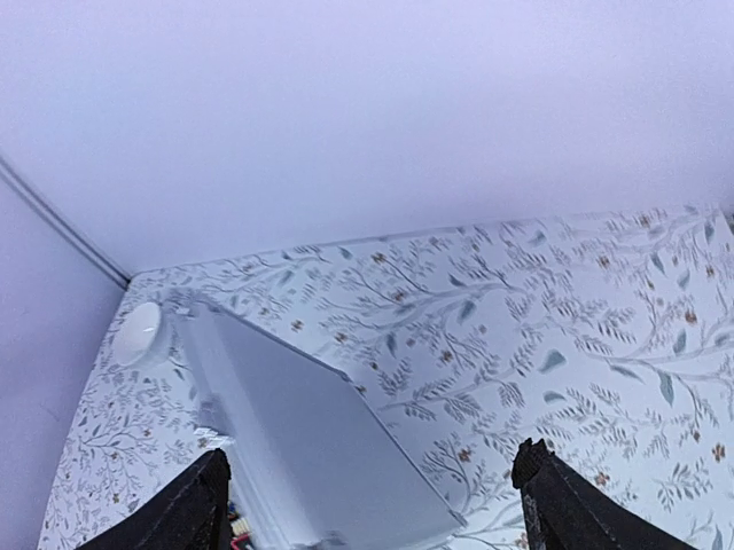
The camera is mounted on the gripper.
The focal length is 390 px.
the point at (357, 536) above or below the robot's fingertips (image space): below
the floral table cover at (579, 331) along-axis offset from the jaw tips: 9.8 inches
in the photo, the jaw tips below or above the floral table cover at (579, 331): below
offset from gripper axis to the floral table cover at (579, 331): 8.9 inches to the right, 5.1 inches down
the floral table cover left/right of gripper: right
